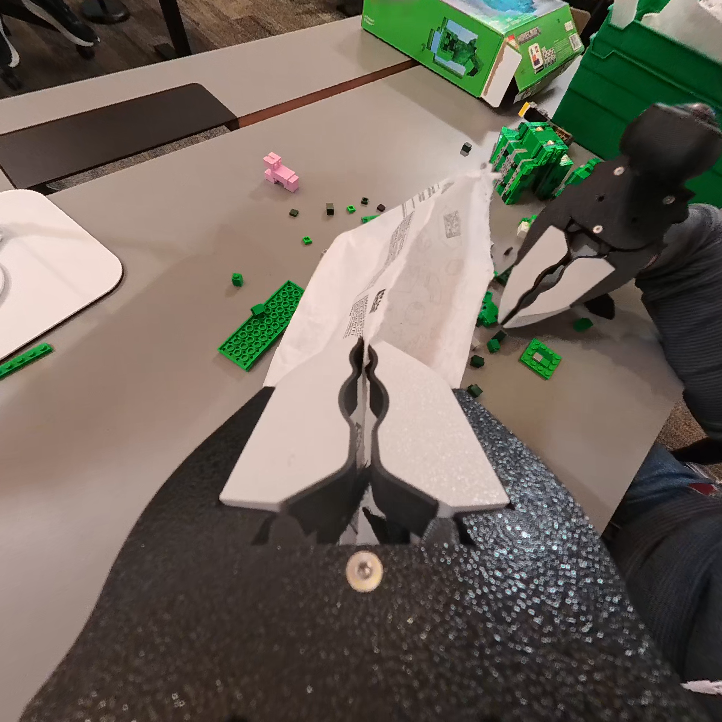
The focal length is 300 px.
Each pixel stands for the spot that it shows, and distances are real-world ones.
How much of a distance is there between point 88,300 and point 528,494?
1.153 feet

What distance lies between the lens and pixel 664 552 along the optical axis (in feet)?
0.89

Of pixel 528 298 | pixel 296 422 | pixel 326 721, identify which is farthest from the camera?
pixel 528 298

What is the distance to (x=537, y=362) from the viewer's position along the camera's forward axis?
0.30m

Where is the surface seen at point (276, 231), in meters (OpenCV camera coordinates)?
(-0.092, -0.141, 0.331)

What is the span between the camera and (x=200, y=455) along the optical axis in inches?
2.89

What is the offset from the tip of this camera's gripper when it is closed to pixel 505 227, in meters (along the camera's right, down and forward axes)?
(0.180, -0.158, 0.235)

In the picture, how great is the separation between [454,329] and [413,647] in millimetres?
120

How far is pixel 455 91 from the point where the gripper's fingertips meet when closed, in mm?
577

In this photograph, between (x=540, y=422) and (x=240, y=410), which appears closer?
(x=240, y=410)

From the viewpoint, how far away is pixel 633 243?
233 mm

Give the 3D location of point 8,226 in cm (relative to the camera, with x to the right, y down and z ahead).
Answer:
(-33.2, -12.7, 28.5)

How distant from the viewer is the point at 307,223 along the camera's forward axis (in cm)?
34.1

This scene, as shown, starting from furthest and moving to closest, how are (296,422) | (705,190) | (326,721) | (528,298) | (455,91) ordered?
1. (455,91)
2. (705,190)
3. (528,298)
4. (296,422)
5. (326,721)

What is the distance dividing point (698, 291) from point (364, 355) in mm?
352

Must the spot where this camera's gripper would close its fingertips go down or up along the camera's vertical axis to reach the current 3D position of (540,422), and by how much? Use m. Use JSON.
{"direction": "down", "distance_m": 0.065}

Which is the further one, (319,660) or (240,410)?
(240,410)

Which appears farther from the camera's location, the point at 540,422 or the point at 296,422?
the point at 540,422

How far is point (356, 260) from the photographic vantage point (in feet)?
0.63

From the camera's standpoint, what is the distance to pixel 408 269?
13.6 centimetres

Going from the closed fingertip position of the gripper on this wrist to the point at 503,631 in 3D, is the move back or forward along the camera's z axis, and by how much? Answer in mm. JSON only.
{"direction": "back", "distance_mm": 100}

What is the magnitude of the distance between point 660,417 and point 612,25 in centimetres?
47.7

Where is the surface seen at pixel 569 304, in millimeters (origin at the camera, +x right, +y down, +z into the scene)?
(181, -49, 262)

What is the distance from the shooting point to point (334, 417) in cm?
8.5

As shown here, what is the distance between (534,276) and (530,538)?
27.3 cm

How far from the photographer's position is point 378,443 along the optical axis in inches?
3.02

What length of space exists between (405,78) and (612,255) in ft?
1.54
